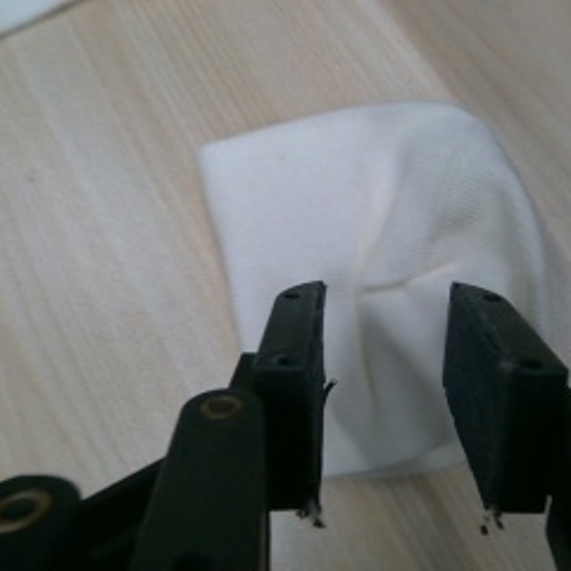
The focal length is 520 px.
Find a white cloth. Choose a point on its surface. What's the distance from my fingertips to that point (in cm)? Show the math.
Where the fingertips would meet: pixel (375, 315), depth ≈ 11.2 cm
White cloth: pixel (315, 208), depth ≈ 11.7 cm
Forward = object depth - fingertip depth = 11.7 - 11.2 = 0.5 cm
Right of the fingertips ≈ -1.3 cm
Down from the fingertips ≈ -2.4 cm
Total distance = √(forward² + right² + down²) = √(0.5² + (-1.3)² + (-2.4)²) = 2.8 cm
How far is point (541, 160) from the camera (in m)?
0.138
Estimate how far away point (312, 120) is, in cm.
12.9
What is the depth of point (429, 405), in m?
0.107
